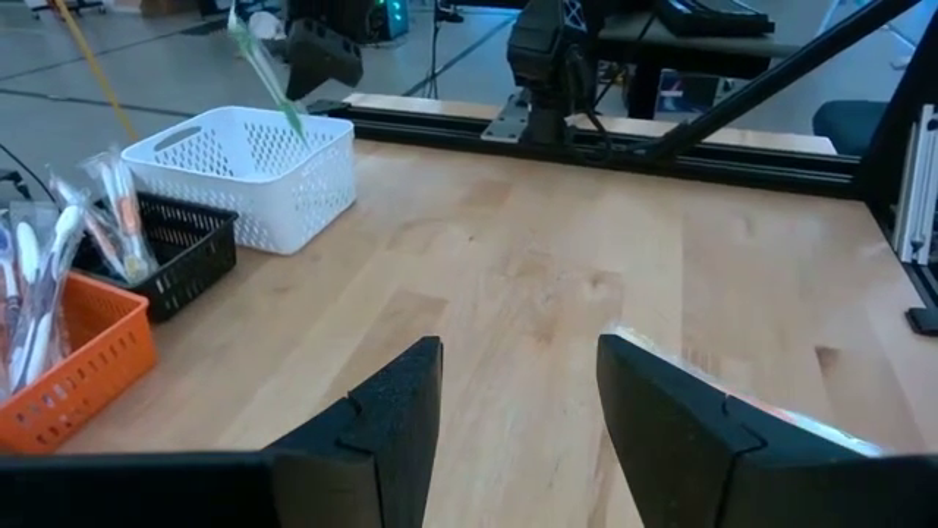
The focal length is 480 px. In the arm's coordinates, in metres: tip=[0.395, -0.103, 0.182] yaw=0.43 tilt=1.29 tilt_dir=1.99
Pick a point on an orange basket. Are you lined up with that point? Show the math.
Orange basket: pixel (47, 411)
Going straight down, the gripper lands: below the image
Gap right in the image ≈ -0.266 m
Gap up in the image ≈ 0.104 m
Image right, in the arm's axes = (cos(yaw), sin(yaw)) = (cos(0.43), sin(0.43)) = (0.909, 0.417)
Image up, in the arm's axes = (-sin(yaw), cos(yaw)) = (-0.417, 0.909)
Move = gap right · image right + gap up · image up = -0.266 · (0.909, 0.417) + 0.104 · (-0.417, 0.909) = (-0.285, -0.016) m
Target = tip + move = (0.395, -0.103) + (-0.285, -0.016) = (0.110, -0.119) m
Distance to move = √((-0.285)² + (-0.016)²) = 0.285 m
Lined up (within 0.02 m)? 0.285 ≥ 0.02, so no
